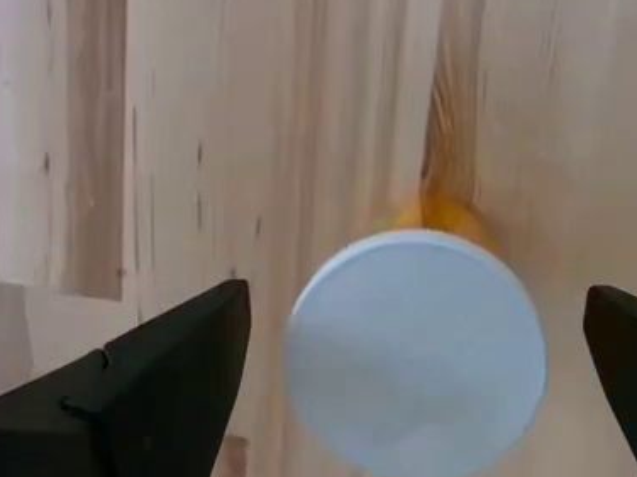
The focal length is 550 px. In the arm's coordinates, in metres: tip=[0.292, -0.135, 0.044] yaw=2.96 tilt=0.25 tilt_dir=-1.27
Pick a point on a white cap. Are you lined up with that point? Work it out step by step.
White cap: pixel (414, 352)
Going straight down, the gripper lands at: (427, 313)
Gap right in the picture ≈ -0.002 m
Gap up in the picture ≈ -0.001 m
Picture right, in the arm's axes = (cos(yaw), sin(yaw)) = (cos(2.96), sin(2.96)) = (-0.984, 0.181)
Picture up, in the arm's axes = (-sin(yaw), cos(yaw)) = (-0.181, -0.984)
Move = gap right × picture right + gap up × picture up = -0.002 × (-0.984, 0.181) + (-0.001) × (-0.181, -0.984) = (0.002, 0.001) m
New position = tip + move = (0.292, -0.135) + (0.002, 0.001) = (0.294, -0.134) m
Distance to move = √(0.002² + 0.001²) = 0.002 m
Lined up (within 0.02 m)? 0.002 < 0.02, so yes
